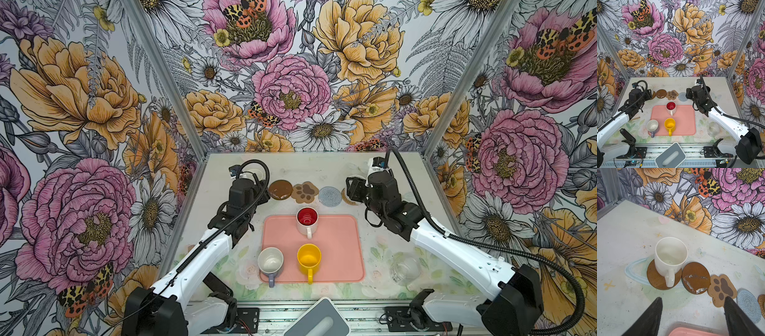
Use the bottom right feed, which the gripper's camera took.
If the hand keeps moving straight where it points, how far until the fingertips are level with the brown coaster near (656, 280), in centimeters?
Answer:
15.3
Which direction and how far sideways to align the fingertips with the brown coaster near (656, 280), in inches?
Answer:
4.3 to the left
